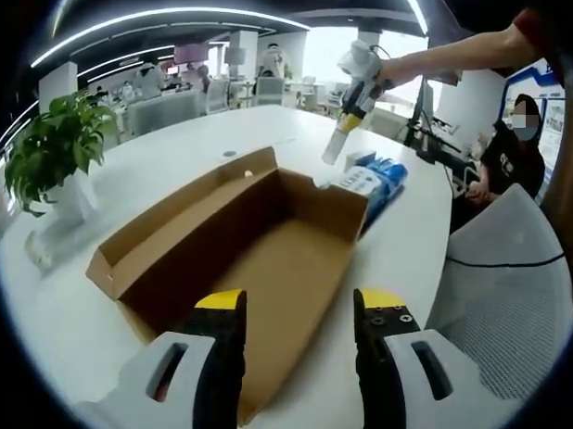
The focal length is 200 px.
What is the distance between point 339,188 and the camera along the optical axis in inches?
10.65

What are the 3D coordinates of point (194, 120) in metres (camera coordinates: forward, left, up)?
(0.875, 0.495, 0.489)

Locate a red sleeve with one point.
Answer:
[547,33]

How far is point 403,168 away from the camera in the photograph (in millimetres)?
425

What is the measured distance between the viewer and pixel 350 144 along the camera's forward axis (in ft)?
2.23

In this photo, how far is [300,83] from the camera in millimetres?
3657

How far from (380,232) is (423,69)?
1.148 ft

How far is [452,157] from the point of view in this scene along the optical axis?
1546 millimetres

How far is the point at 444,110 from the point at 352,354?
4.07m

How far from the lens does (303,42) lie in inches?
143.39

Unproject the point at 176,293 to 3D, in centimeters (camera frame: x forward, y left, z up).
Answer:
(19.1, 12.9, -9.3)

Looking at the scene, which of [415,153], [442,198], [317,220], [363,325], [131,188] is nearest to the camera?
[363,325]

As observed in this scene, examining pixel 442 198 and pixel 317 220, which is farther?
pixel 442 198

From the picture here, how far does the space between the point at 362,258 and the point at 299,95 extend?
4376mm

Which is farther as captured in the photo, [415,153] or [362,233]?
[415,153]

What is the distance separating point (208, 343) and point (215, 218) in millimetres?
180

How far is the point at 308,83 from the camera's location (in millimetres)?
3709

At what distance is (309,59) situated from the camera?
150.59 inches
